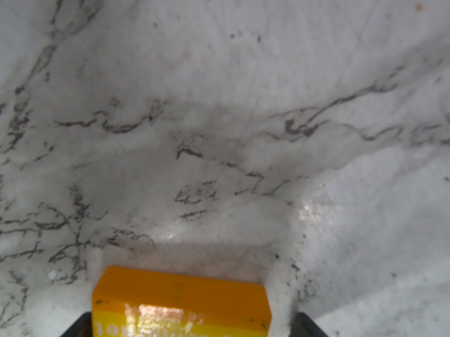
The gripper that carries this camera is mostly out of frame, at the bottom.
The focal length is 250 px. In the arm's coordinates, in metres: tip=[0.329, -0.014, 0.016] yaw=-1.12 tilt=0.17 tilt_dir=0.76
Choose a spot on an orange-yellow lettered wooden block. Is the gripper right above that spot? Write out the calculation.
Orange-yellow lettered wooden block: pixel (169, 321)
Where the gripper would land: (193, 328)
Offset right in the image: about -0.007 m
Offset up in the image: about 0.013 m
Image right, in the arm's axes = (cos(yaw), sin(yaw)) = (cos(-1.12), sin(-1.12)) = (0.436, -0.900)
Image up, in the arm's axes = (-sin(yaw), cos(yaw)) = (0.900, 0.436)
Move = offset right * image right + offset up * image up = -0.007 * (0.436, -0.900) + 0.013 * (0.900, 0.436) = (0.009, 0.012) m
Goal = tip + move = (0.329, -0.014) + (0.009, 0.012) = (0.338, -0.002) m
Distance to move = sqrt(0.009^2 + 0.012^2) = 0.015 m
Lined up (within 0.02 m)? 0.015 < 0.02, so yes
